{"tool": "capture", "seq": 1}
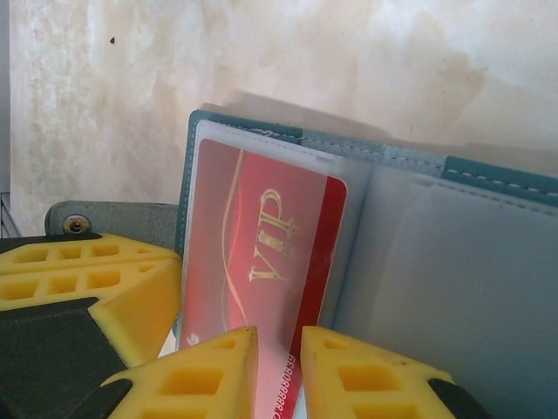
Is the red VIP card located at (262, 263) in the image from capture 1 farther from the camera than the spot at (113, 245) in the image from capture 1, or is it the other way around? the spot at (113, 245) in the image from capture 1
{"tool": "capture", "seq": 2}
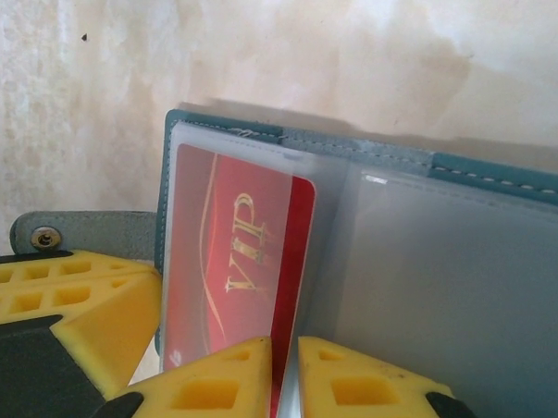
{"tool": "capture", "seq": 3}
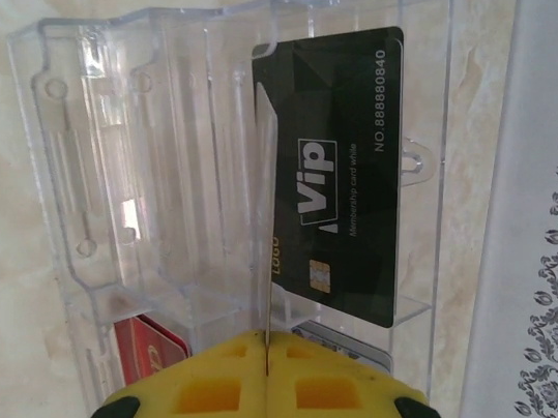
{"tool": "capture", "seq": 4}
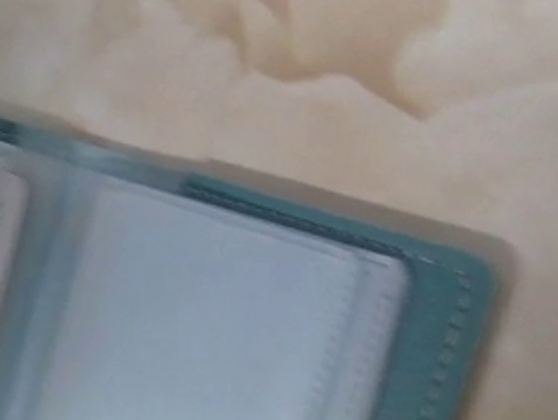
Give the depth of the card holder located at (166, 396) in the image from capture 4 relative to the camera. 13.5 centimetres
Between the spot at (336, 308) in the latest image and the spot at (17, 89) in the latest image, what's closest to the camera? the spot at (336, 308) in the latest image
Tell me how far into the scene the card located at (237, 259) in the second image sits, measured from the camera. 9.7 centimetres
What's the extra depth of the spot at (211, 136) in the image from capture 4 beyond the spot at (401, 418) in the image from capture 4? 3.1 centimetres
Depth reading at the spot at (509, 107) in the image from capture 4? 12.6 centimetres
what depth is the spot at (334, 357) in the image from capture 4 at 12.3 centimetres
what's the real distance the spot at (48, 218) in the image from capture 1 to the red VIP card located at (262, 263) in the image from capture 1 9.5 centimetres
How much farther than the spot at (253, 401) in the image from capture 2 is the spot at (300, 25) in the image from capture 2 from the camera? 3.5 centimetres
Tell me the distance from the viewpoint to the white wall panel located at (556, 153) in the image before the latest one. 35.7 centimetres
